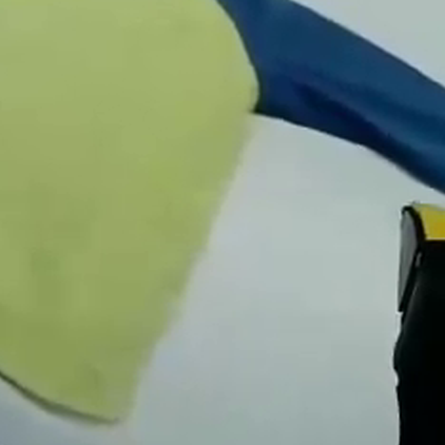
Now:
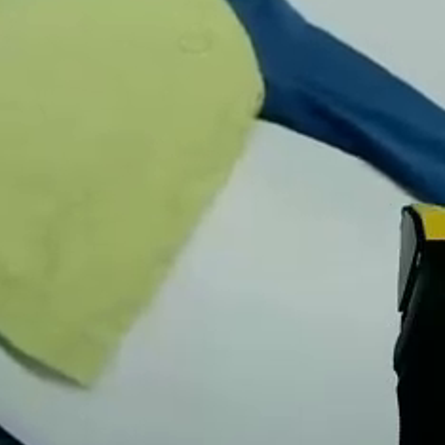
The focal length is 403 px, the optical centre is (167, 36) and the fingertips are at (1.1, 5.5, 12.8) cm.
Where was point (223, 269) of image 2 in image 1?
[233, 279]
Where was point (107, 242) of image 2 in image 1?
[106, 266]
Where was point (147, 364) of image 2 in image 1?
[164, 388]
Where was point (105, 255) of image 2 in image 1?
[106, 281]
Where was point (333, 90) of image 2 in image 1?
[326, 73]
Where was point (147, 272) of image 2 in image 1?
[153, 291]
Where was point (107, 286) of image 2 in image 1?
[112, 314]
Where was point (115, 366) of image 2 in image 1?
[132, 395]
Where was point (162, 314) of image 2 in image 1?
[174, 335]
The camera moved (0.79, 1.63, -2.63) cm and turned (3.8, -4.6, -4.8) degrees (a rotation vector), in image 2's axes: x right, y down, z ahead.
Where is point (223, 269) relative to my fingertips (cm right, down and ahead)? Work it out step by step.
Same point in image 1: (233, 279)
Lens distortion: too large to triangulate
Estimated depth ~ 21.8 cm
Right of the camera ~ 3.5 cm
Down from the camera ~ 14.4 cm
Offset = (right, down, depth) - fingertips = (3.5, 14.4, 21.8) - (1.1, 5.5, 12.8) = (2.4, 8.9, 9.0) cm
Between the fingers? no
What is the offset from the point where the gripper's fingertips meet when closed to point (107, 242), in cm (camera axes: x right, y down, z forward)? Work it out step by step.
Same point in image 1: (106, 266)
Lens distortion: too large to triangulate
Estimated depth ~ 22.7 cm
Right of the camera ~ -3.8 cm
Down from the camera ~ 12.9 cm
Offset = (right, down, depth) - fingertips = (-3.8, 12.9, 22.7) - (1.1, 5.5, 12.8) = (-4.9, 7.4, 9.9) cm
Between the fingers? no
